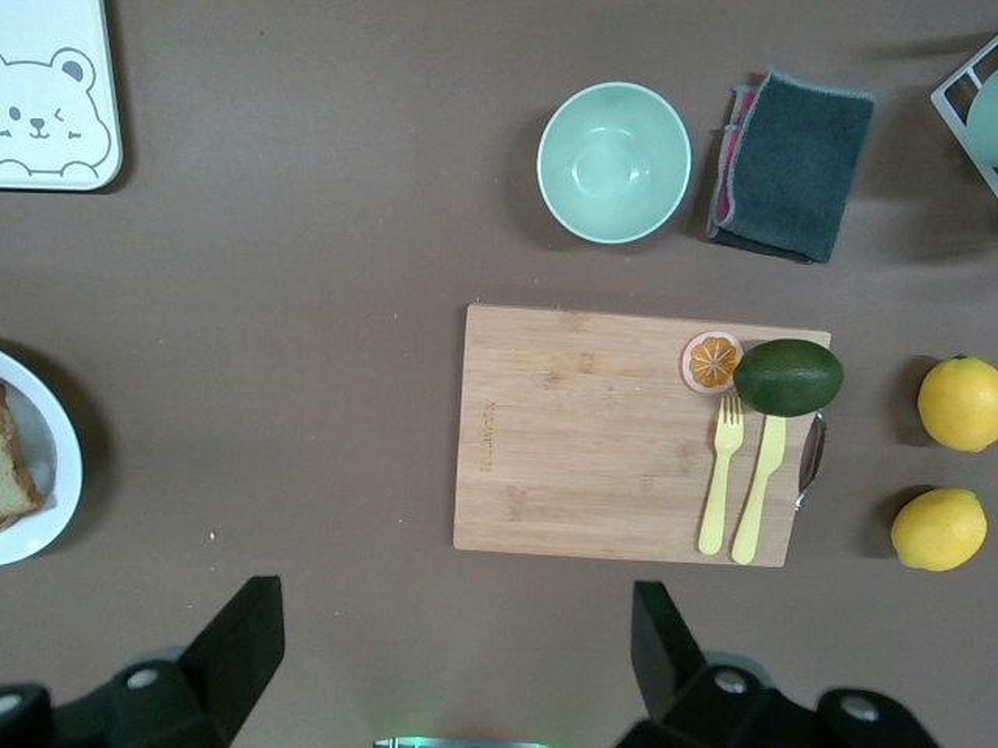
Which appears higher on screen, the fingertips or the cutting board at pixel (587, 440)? the cutting board at pixel (587, 440)
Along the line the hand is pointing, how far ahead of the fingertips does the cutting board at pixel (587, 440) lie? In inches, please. about 15.5 inches
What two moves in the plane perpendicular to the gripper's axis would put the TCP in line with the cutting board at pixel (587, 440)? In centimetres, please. right: 9.3 centimetres, down: 4.5 centimetres
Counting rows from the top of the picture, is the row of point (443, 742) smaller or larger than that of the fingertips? larger
